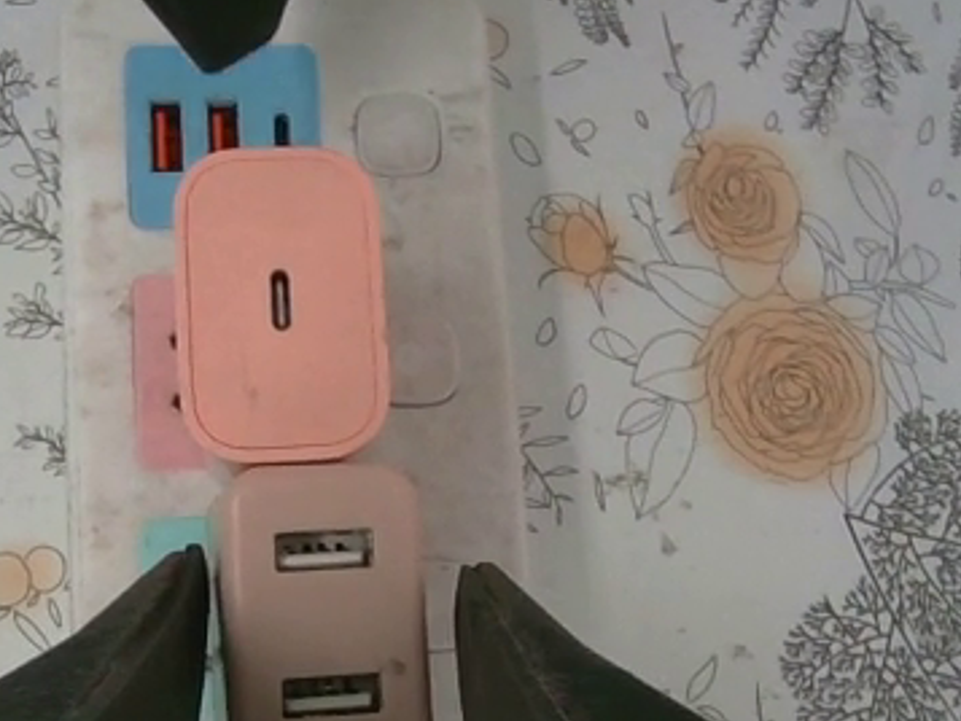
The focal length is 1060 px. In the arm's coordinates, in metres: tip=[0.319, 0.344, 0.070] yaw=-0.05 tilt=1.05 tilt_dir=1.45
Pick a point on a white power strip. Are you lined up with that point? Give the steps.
White power strip: at (405, 82)
Going straight down, the gripper lands at: (329, 583)
Offset right in the image ~ 0.015 m
Offset up in the image ~ 0.092 m
Image right, in the arm's axes = (cos(yaw), sin(yaw)) = (cos(-0.05), sin(-0.05)) = (0.999, -0.050)
Image up, in the arm's axes = (-sin(yaw), cos(yaw)) = (0.050, 0.999)
Move = offset right * image right + offset up * image up = 0.015 * (0.999, -0.050) + 0.092 * (0.050, 0.999) = (0.020, 0.091) m
New position = tip + move = (0.319, 0.344) + (0.020, 0.091) = (0.339, 0.435) m
Length of the move = sqrt(0.020**2 + 0.091**2) = 0.093 m
Lined up (within 0.02 m)? 0.093 >= 0.02, so no
